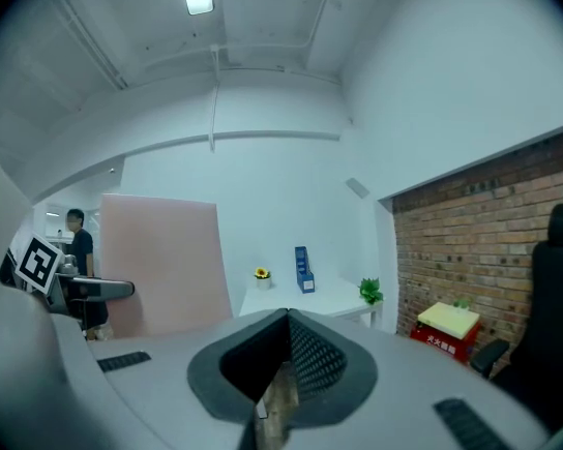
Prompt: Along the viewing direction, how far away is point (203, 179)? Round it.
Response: 127 cm

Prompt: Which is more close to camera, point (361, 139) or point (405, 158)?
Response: Point (405, 158)

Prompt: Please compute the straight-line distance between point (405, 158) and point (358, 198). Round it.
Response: 56 cm

